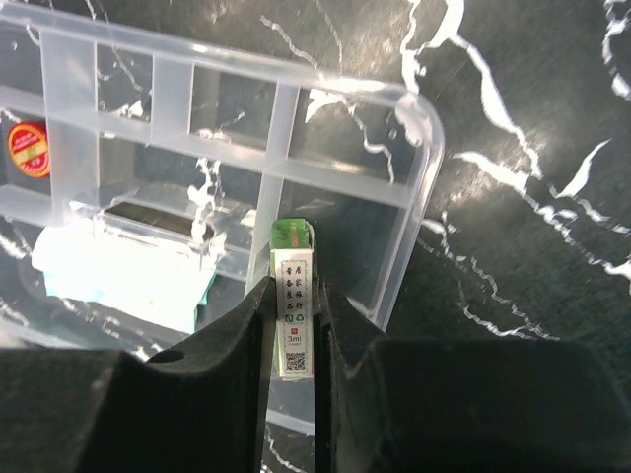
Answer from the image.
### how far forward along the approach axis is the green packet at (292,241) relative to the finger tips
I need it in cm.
1.2

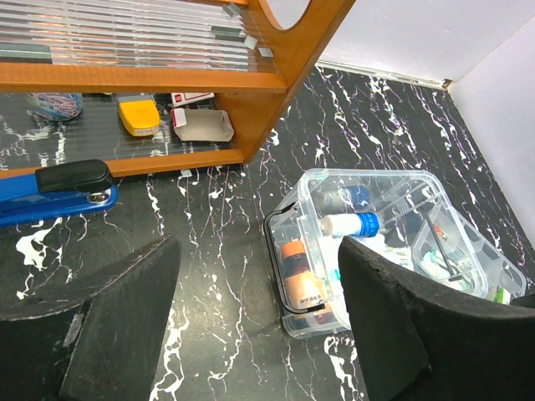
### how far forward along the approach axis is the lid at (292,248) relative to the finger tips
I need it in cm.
13.1

